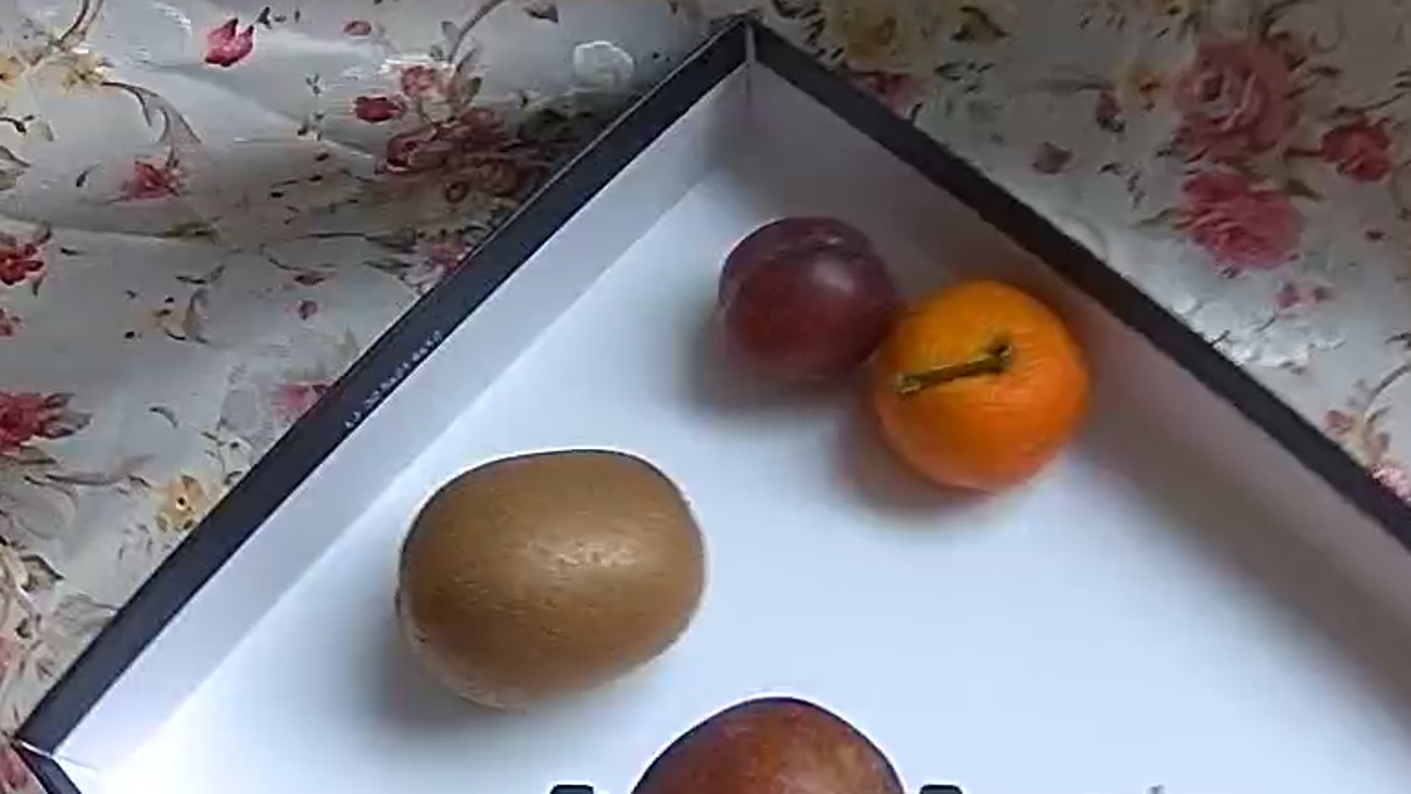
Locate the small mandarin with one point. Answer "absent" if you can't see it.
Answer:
(979, 384)
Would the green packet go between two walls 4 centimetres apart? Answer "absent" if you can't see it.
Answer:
absent
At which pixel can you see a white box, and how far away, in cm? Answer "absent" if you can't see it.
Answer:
(1116, 628), 27 centimetres
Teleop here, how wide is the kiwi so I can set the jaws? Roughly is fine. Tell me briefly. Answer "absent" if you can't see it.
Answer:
The span of the kiwi from edge to edge is 6 centimetres.
